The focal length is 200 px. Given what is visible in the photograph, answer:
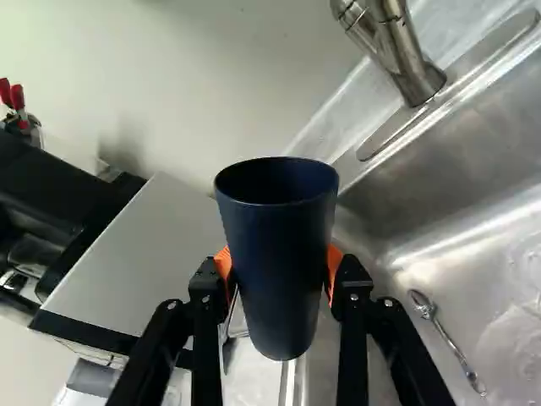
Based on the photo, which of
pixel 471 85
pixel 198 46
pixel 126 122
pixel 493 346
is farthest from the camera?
pixel 126 122

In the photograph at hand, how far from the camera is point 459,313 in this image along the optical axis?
317 millimetres

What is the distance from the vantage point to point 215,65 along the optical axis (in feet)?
1.290

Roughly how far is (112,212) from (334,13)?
1.713 feet

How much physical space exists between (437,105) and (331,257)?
27.6 cm

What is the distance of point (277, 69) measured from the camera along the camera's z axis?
38.5 centimetres

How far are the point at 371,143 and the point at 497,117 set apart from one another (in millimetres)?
159

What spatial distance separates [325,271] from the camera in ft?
0.499

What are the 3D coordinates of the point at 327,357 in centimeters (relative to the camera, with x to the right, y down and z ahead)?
(6.8, 19.9, 27.7)

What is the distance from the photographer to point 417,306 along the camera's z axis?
13.98 inches

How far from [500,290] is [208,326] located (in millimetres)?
413

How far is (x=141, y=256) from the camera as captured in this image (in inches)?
15.43

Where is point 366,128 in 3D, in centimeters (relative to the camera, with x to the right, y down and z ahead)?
(17.8, -16.7, 40.5)

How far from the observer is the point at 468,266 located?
0.332m

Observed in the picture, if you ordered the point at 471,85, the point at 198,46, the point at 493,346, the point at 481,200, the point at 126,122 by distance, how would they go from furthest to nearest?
the point at 126,122 > the point at 198,46 > the point at 481,200 > the point at 493,346 > the point at 471,85

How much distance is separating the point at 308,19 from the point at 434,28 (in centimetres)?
19.4

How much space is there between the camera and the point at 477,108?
24.9cm

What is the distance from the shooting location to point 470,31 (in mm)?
285

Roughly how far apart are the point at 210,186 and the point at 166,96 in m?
0.255

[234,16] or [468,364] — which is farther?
[234,16]

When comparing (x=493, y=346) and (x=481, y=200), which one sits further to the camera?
(x=481, y=200)

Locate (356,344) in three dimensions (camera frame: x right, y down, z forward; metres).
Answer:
(0.038, 0.065, 0.098)

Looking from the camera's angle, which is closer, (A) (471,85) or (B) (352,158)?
(A) (471,85)
